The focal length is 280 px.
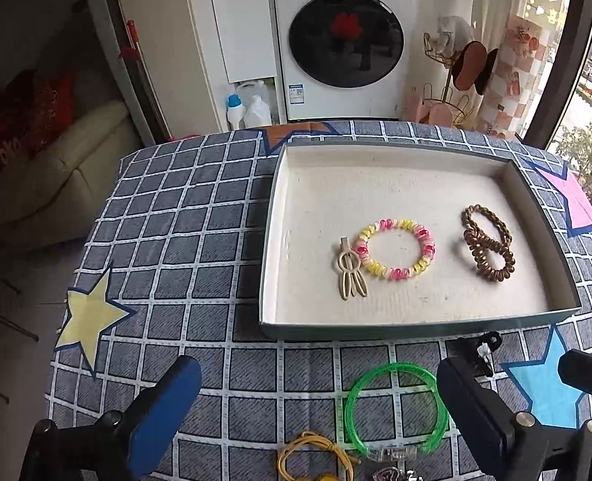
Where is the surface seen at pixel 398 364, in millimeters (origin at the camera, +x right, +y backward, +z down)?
(74, -182, 89)

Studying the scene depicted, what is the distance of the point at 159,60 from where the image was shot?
77.6cm

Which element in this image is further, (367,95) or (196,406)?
(367,95)

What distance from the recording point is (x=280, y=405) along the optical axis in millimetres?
179

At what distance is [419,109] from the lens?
110.5 centimetres

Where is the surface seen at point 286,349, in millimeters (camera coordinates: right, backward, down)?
(-8, -205, 82)

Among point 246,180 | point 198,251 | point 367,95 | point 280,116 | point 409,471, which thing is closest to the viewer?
point 409,471

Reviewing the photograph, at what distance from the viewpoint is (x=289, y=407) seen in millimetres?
178

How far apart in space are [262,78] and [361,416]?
1.405 m

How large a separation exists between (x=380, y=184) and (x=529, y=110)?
3.320 feet

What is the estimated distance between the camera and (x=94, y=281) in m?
0.267

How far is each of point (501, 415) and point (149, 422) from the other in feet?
0.339

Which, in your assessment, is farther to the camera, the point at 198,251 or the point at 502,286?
the point at 198,251

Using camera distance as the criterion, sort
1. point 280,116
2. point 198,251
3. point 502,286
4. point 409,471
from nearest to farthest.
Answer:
point 409,471, point 502,286, point 198,251, point 280,116

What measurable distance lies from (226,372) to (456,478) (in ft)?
0.647

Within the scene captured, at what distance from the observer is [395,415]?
0.165m

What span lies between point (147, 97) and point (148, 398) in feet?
3.807

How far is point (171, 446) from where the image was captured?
6.39 inches

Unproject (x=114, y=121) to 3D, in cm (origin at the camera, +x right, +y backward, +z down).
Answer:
(-73.7, -90.9, -50.5)

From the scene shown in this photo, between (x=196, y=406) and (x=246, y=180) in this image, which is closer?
(x=196, y=406)

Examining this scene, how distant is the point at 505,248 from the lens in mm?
211

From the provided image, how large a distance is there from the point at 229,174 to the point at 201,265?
13.1 cm

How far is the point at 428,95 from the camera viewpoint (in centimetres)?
118.8
